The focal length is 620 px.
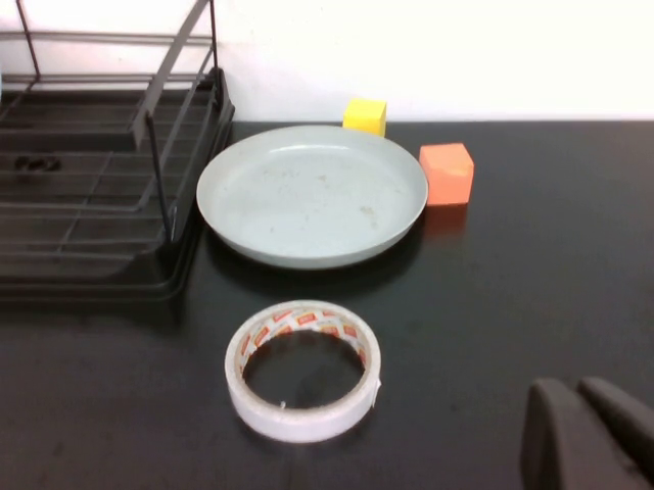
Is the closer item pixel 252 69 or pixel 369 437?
pixel 369 437

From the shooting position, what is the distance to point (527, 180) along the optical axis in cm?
55.8

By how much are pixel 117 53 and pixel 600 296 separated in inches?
20.47

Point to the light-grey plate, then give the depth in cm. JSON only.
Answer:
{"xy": [312, 193], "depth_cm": 53.3}

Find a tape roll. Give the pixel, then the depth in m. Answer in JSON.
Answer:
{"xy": [302, 368], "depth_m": 0.390}

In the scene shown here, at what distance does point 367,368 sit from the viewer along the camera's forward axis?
1.221 ft

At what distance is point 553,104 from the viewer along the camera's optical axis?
0.643m

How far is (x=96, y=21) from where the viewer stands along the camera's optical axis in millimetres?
631

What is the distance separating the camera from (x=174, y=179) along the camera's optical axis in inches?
21.32

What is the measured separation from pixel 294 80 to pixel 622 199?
1.087 ft

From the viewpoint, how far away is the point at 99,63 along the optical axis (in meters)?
0.659

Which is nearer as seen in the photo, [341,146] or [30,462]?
[30,462]

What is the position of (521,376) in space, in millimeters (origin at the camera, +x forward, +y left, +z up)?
(389, -123, -74)

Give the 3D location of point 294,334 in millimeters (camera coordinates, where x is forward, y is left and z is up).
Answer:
(410, 20, -50)

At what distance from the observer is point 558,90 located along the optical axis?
63.3 centimetres

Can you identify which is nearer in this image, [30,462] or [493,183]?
[30,462]

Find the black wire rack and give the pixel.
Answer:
(102, 154)

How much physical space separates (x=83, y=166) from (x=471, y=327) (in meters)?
0.363

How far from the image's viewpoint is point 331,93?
644 mm

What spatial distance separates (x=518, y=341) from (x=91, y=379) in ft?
0.897
